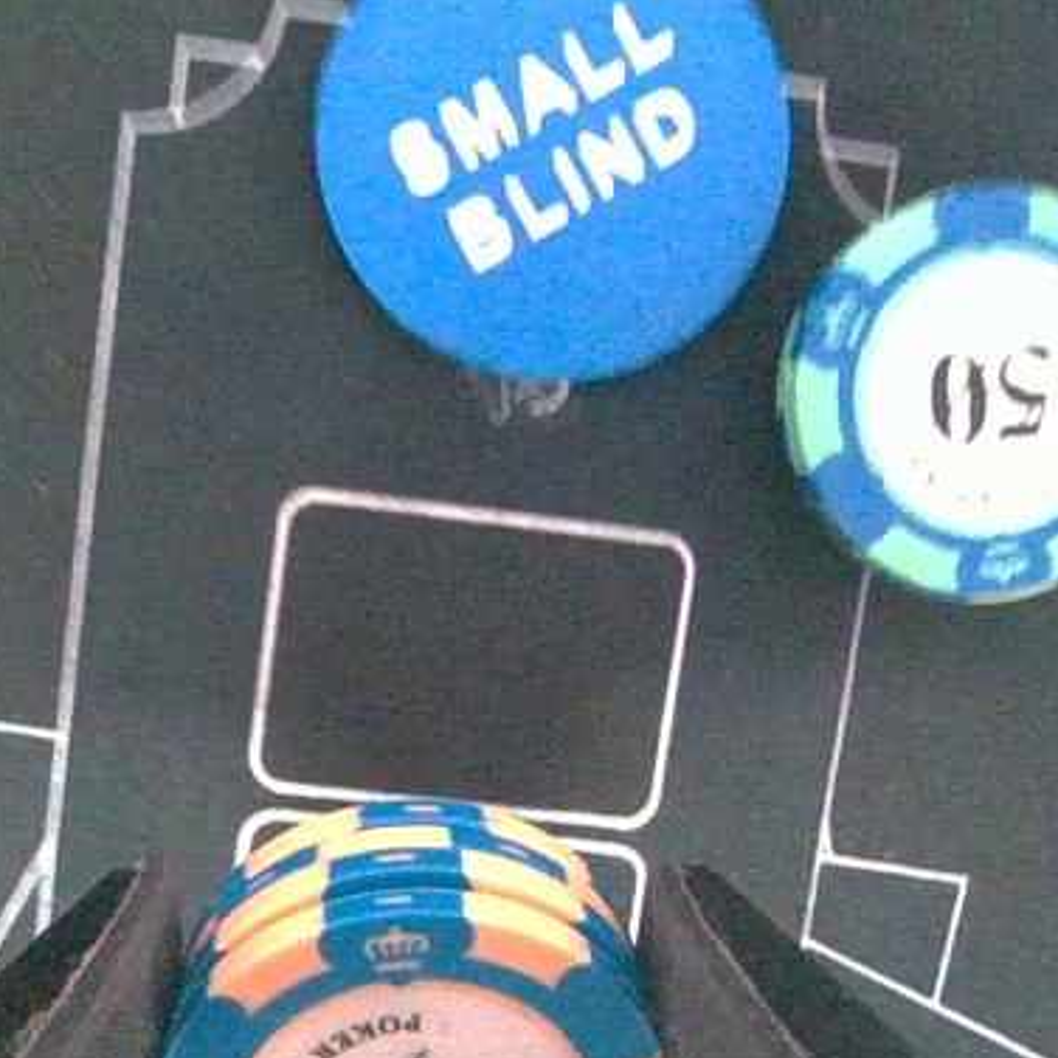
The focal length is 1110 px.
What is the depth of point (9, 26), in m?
0.111
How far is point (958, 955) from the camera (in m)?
0.127
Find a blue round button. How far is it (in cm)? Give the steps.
Position in the image: (552, 105)
Opposite edges: (316, 133), (789, 133)
Size in the image = 789 - 316 = 473 px
True size ≈ 4.8 cm
Depth = focal length · true size / size in the image = 1110 · 4.8 / 473 = 11.3 cm
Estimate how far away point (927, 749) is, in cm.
12.5
